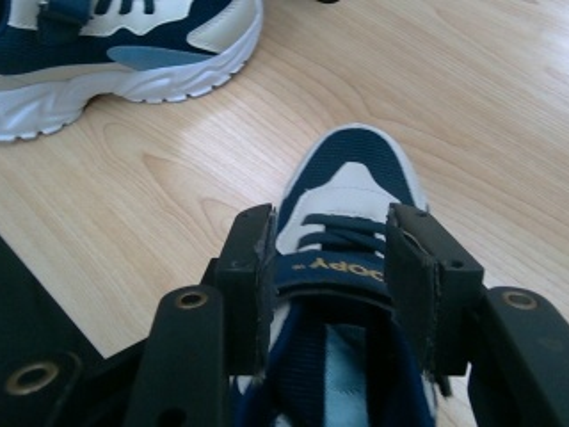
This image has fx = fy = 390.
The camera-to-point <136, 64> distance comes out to 25.6 cm.
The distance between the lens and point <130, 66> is 25.7 cm.
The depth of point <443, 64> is 27.4 cm.
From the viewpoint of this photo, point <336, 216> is 17.7 cm away.
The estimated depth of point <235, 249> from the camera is 8.1 cm.
